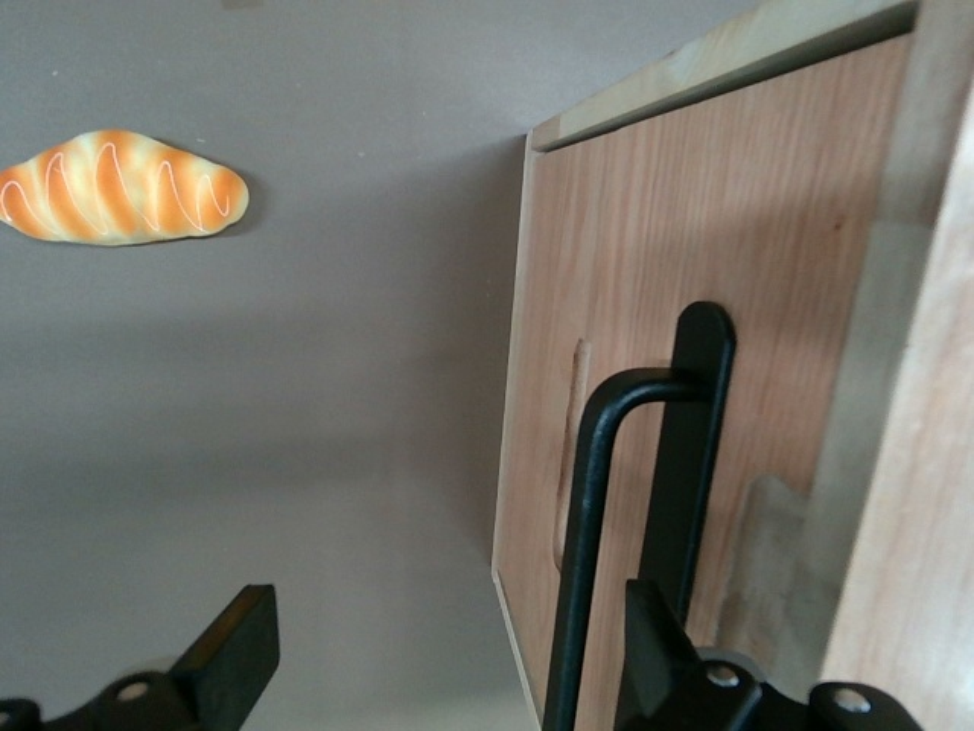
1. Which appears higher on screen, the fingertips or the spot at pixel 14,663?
the fingertips
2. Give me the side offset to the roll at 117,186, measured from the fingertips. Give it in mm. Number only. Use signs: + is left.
196
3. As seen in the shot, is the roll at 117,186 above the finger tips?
yes
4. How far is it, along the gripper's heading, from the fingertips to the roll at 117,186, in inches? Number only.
7.5
